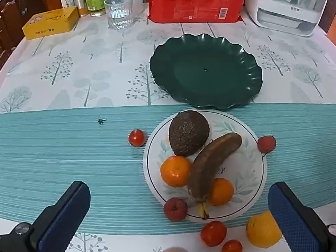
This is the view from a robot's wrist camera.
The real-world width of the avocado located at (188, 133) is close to sixty-two millimetres.
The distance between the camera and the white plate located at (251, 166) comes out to three hundred thirty-two millimetres.
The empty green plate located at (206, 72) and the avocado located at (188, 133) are one hundred ninety-three millimetres apart.
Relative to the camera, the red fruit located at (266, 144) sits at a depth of three hundred twenty-eight millimetres.
